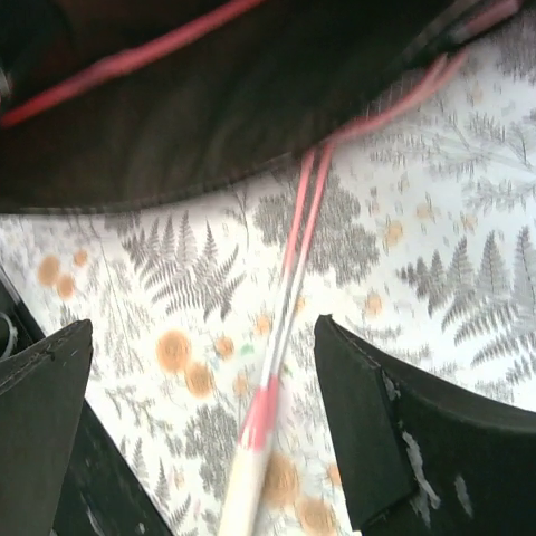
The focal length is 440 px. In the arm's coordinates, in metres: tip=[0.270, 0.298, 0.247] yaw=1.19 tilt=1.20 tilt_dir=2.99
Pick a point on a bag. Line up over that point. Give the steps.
Bag: pixel (158, 128)
Spot straight below the gripper: (357, 364)
Offset right in the picture ~ -0.146 m
Offset up in the picture ~ 0.215 m
Picture right, in the arm's axes = (cos(yaw), sin(yaw)) = (cos(1.19), sin(1.19)) = (0.372, 0.928)
Picture up, in the arm's axes = (-sin(yaw), cos(yaw)) = (-0.928, 0.372)
Move = offset right * picture right + offset up * picture up = -0.146 * (0.372, 0.928) + 0.215 * (-0.928, 0.372) = (-0.254, -0.056) m
Target = tip + move = (0.270, 0.298) + (-0.254, -0.056) = (0.016, 0.242) m
Length of the move = sqrt((-0.254)**2 + (-0.056)**2) = 0.260 m
Lined up before the move (within 0.02 m)? 0.260 >= 0.02, so no
